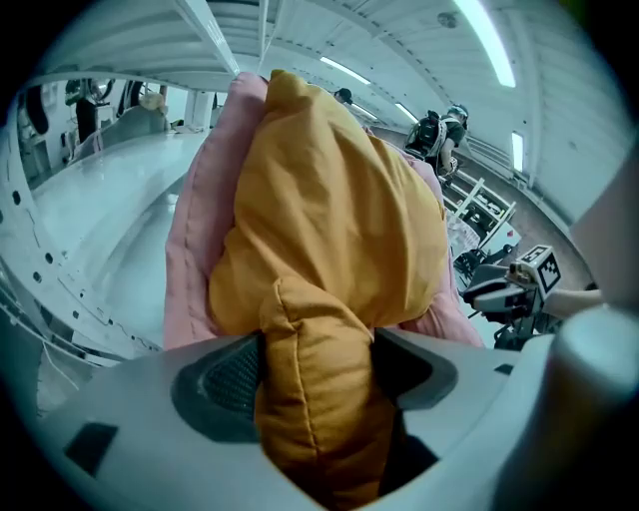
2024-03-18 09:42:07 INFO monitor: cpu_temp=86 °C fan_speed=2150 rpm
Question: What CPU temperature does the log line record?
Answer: The log line records a CPU temperature of 86 °C.

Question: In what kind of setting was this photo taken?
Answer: An indoor space with a white ceiling and strip lights.

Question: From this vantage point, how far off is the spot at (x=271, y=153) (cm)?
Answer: 12.1 centimetres.

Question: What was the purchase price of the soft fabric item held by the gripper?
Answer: The photo does not show what the fabric item cost, so its price cannot be determined.

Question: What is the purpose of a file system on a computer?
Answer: A file system organises how data is stored on and retrieved from a storage device.

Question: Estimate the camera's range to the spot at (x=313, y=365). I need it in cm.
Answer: 6.1 centimetres.

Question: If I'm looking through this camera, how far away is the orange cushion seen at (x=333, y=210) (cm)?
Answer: 13.2 centimetres.

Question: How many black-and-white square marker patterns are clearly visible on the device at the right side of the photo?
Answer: One such marker pattern is clearly visible.

